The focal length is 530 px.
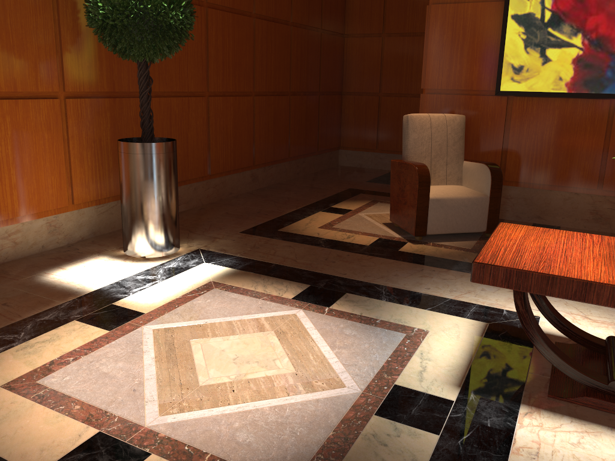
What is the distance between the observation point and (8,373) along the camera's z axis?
85.7 inches

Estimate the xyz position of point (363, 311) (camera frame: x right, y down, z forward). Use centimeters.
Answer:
(30, 55, 287)

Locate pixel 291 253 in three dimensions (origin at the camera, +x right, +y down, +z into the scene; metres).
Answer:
(-0.11, 0.32, 3.81)

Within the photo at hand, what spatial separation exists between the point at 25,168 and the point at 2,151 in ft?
0.63

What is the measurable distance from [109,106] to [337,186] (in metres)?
3.05

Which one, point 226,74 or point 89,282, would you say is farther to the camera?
point 226,74

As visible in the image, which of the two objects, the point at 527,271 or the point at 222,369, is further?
the point at 222,369

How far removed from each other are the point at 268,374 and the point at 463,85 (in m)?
3.60

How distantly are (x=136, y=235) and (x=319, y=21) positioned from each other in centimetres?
436

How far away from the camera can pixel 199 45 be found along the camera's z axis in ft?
15.9

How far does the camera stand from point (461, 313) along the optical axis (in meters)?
2.87

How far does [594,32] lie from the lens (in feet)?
14.0

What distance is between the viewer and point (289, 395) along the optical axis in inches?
81.6

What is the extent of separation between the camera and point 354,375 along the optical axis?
87.7 inches

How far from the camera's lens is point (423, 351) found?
245cm

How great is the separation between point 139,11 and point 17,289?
178 centimetres

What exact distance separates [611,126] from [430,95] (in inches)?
60.7

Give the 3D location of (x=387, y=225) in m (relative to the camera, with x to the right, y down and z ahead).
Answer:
(0.70, 0.14, 4.65)

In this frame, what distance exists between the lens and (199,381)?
2.16 meters

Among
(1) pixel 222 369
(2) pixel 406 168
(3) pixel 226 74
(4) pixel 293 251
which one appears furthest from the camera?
(3) pixel 226 74

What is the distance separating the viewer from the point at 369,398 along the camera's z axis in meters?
2.07

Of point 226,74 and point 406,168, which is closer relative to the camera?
point 406,168

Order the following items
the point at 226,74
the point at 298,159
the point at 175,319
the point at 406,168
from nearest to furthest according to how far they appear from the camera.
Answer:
the point at 175,319 → the point at 406,168 → the point at 226,74 → the point at 298,159
